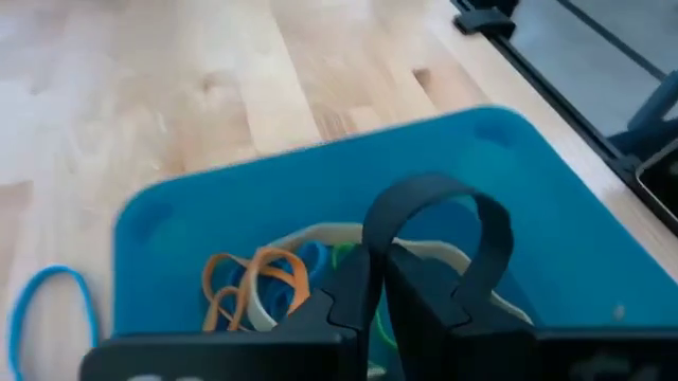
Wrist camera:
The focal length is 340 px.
How far is point x=339, y=236 from where the picture was taken, in centimeters?
Answer:
18.3 centimeters
the depth at the bin at x=498, y=148, in centimeters?
Answer:
17.3 centimeters
Determine the distance from point x=168, y=92 to point x=662, y=60. (in centimeters)
Answer:
237.3 centimeters
Which is closer: point x=152, y=187, point x=282, y=313?
Answer:
point x=152, y=187
